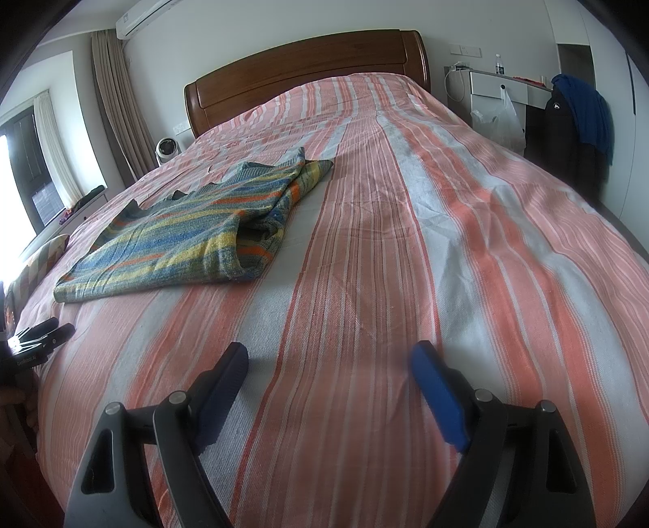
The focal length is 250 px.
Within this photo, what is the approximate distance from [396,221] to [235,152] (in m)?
0.59

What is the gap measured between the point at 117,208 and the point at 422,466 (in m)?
0.86

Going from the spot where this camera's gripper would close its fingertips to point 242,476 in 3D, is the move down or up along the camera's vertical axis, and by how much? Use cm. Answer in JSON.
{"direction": "down", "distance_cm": 3.4}

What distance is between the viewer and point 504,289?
0.11 metres

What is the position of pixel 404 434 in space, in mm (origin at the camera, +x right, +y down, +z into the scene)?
(27, 53, 72)

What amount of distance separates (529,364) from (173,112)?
2.68 meters

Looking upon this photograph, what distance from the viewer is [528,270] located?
0.361 feet

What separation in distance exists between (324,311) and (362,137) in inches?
14.80

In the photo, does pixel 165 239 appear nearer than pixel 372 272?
No

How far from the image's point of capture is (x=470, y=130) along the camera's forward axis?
0.36m

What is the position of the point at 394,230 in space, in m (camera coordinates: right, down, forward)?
(0.046, -0.033, 0.164)

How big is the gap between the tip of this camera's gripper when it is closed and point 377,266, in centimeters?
5.3

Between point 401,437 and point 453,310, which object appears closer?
point 401,437

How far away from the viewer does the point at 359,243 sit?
0.16 meters

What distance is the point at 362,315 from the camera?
0.378 ft

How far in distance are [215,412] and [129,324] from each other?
0.12m

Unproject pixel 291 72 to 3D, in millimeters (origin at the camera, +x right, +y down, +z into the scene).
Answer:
(-235, -1407, 1254)

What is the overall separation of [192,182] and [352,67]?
1470 millimetres

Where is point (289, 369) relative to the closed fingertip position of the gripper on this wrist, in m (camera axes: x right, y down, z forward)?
(-0.017, 0.001, -0.030)

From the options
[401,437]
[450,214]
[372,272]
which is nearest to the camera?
[401,437]

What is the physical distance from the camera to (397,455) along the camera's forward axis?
6.6 centimetres

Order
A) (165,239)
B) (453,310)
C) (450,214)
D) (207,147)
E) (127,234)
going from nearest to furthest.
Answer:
(453,310) → (450,214) → (165,239) → (127,234) → (207,147)

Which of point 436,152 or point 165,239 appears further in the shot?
point 436,152

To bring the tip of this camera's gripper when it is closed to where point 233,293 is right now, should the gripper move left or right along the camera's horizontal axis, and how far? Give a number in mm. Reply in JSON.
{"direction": "left", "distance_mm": 56}

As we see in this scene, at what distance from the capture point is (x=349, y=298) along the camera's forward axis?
124 mm

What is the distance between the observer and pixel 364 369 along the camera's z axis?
94 millimetres

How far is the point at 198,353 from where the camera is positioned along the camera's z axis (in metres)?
0.11
